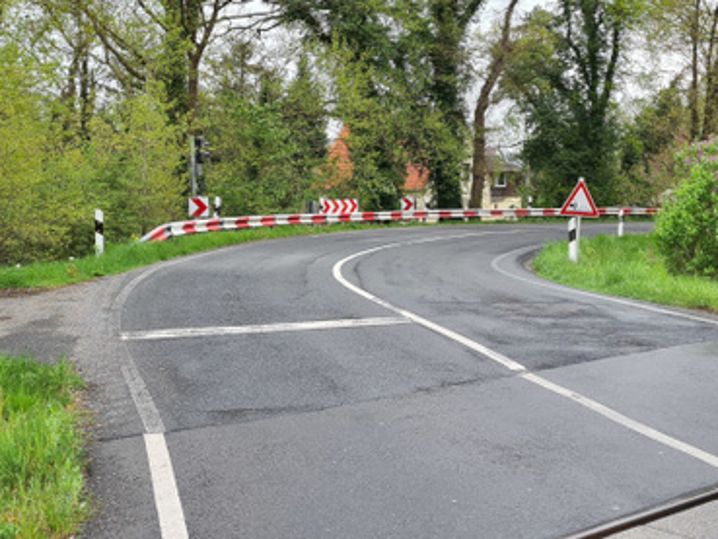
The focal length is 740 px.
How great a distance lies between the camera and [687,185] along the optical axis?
1572 cm

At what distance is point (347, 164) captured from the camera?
100 feet

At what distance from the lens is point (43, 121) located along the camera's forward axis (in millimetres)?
16301

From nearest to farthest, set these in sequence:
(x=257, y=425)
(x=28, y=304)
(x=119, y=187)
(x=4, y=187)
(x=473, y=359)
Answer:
(x=257, y=425) < (x=473, y=359) < (x=28, y=304) < (x=4, y=187) < (x=119, y=187)

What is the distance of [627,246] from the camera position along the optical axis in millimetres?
22748

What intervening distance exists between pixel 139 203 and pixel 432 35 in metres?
18.3

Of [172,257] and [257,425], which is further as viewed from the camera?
[172,257]

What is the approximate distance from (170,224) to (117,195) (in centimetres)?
187

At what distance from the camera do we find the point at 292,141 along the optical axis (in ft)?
92.2

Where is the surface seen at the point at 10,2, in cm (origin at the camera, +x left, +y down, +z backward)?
(577, -450, -1313)

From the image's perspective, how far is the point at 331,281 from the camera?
1241cm

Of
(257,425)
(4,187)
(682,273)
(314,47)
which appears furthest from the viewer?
(314,47)

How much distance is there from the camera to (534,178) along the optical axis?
42564 mm

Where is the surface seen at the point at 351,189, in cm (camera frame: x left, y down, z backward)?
(22, -332, -3078)

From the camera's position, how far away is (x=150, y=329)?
8259mm

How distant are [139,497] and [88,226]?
52.4ft

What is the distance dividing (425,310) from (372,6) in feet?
78.9

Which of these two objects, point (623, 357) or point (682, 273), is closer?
point (623, 357)

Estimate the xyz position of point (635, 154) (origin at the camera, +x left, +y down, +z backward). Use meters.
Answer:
(-16.71, -6.93, -42.81)

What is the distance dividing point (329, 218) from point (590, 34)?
21.8 metres

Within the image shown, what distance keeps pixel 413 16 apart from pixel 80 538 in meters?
31.7

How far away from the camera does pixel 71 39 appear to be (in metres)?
25.6

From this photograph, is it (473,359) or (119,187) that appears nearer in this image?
(473,359)
